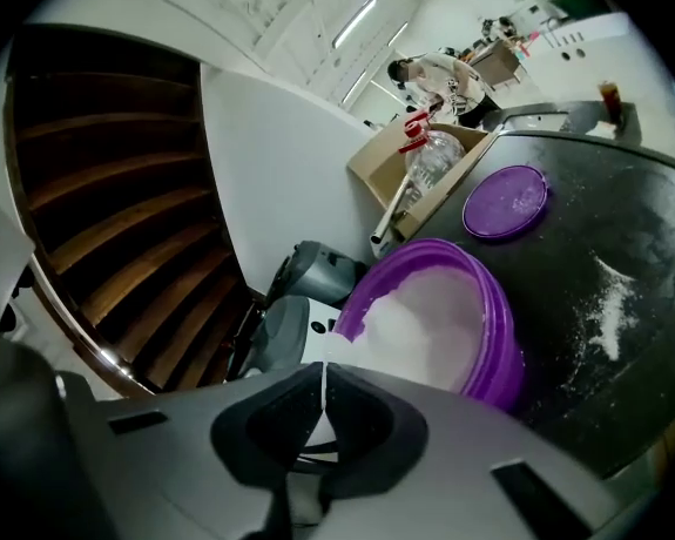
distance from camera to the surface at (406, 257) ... 174 millimeters
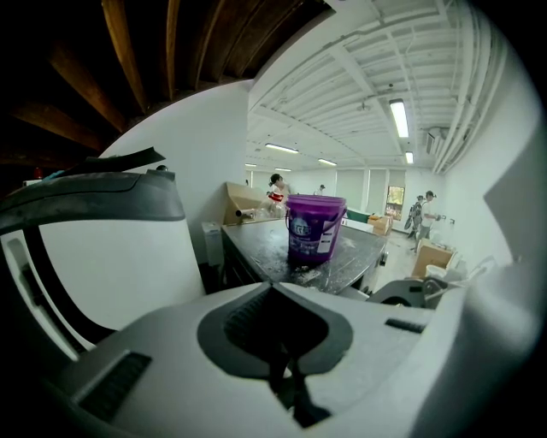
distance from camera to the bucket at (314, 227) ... 289 millimeters
